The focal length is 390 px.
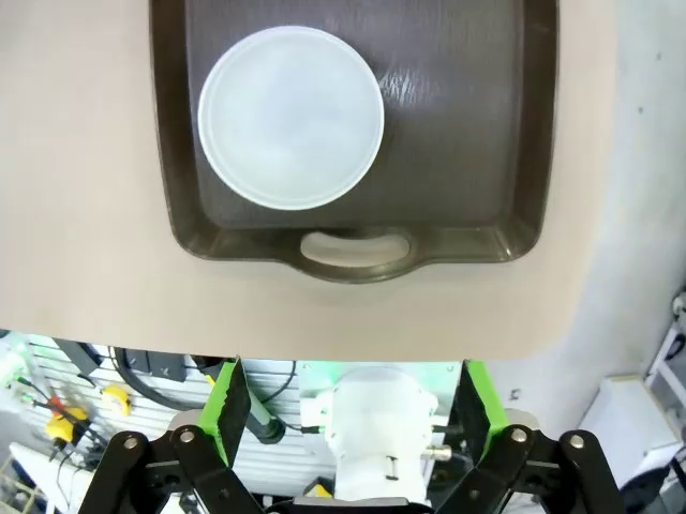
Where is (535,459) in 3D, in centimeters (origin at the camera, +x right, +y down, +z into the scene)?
(5.5, 5.6, 9.1)

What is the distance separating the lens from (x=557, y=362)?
4.912 feet

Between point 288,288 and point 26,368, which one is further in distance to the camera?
point 26,368

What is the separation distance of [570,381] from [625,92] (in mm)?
1278

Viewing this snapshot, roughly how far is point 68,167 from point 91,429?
25.56 inches

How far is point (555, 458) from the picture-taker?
0.292 feet

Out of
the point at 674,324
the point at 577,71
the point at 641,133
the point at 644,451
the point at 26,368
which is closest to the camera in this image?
the point at 577,71

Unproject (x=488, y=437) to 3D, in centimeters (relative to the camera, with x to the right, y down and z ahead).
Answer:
(4.3, 5.2, 10.3)

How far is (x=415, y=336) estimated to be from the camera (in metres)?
0.35

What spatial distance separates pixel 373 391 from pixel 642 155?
1.33 meters

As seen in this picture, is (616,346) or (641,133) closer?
(641,133)

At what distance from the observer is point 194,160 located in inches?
11.18

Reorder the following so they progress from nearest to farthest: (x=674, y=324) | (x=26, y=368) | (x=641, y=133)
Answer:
1. (x=26, y=368)
2. (x=641, y=133)
3. (x=674, y=324)

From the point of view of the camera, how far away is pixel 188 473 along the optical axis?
81 mm

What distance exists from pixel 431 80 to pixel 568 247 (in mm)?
187

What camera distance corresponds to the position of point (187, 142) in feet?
0.89

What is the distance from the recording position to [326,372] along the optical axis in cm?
55.4

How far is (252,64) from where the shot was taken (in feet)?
0.81

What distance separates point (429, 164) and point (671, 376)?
2.04 meters

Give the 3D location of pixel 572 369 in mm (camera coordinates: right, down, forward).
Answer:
(1048, 479, 1517)

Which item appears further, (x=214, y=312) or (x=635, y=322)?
(x=635, y=322)

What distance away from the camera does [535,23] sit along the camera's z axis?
21.4 centimetres
